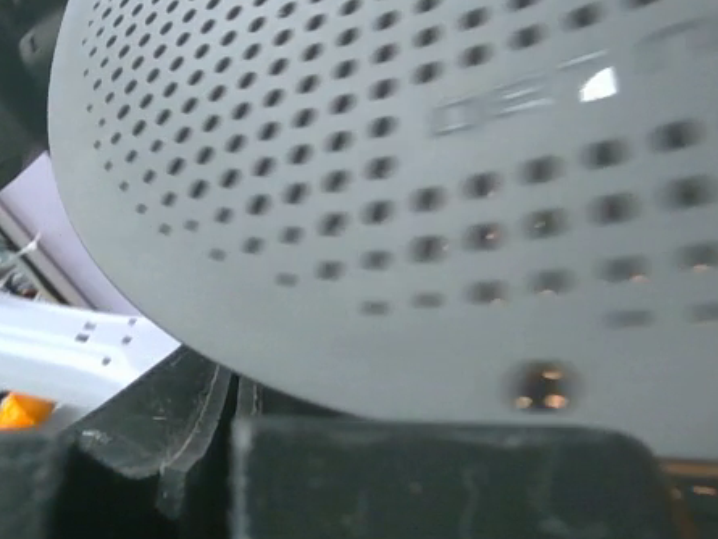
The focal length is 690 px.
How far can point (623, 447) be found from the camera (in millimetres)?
36

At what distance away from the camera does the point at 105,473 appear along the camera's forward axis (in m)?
0.041

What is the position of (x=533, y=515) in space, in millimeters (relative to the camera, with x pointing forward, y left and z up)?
(33, -8, -11)

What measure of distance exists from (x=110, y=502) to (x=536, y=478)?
0.027m

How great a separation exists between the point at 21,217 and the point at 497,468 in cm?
76.4

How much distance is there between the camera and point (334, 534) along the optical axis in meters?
0.031

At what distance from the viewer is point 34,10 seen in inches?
10.43

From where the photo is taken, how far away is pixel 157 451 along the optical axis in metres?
0.066

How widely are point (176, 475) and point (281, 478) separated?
25mm

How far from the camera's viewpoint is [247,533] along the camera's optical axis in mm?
31

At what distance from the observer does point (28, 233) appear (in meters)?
0.711

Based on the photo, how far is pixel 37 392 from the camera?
0.438m

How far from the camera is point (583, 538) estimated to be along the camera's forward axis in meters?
0.032

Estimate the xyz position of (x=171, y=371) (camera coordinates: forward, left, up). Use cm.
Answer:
(9.6, 2.6, -1.4)

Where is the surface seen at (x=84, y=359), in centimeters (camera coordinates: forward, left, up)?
(41.4, 16.9, -5.6)
